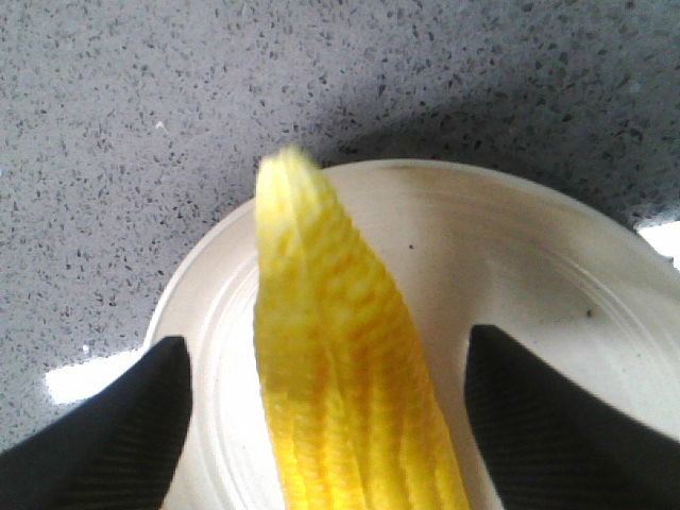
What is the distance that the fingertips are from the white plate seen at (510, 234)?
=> approximately 6.8 centimeters
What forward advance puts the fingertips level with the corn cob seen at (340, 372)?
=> approximately 0.5 centimeters
